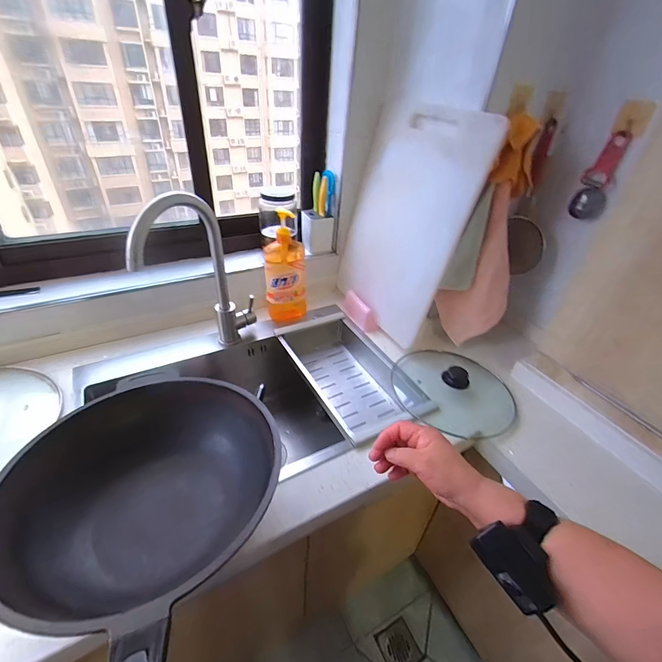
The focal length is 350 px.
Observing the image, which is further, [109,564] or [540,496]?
[540,496]

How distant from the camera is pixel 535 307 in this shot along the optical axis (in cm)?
84.4

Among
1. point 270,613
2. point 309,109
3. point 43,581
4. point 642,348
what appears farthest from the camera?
point 270,613

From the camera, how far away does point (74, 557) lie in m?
0.413

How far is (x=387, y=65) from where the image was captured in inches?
31.52

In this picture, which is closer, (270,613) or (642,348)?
(642,348)

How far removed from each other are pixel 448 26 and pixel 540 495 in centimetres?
90.2

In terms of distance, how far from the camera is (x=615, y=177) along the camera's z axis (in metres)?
0.659

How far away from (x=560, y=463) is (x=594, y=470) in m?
0.063

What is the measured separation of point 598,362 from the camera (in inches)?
26.82

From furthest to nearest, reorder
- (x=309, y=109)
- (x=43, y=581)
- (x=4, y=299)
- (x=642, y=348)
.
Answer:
1. (x=309, y=109)
2. (x=4, y=299)
3. (x=642, y=348)
4. (x=43, y=581)

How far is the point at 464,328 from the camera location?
0.815m

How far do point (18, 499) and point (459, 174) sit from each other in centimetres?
83.6

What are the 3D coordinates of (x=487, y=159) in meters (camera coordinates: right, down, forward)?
(0.277, -0.304, 0.617)

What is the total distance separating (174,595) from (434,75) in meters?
0.988

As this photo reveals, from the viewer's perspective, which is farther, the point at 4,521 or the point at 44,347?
the point at 44,347

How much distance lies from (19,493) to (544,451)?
81.2 centimetres

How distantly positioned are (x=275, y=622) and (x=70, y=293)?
3.314 feet

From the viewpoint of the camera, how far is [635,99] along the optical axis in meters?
0.598

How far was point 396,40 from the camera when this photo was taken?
768 millimetres

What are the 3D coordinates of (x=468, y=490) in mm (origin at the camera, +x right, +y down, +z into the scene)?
(142, 165, 360)

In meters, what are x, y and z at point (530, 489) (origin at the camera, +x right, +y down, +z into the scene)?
(0.348, 0.277, 0.609)

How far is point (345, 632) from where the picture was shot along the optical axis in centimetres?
100.2
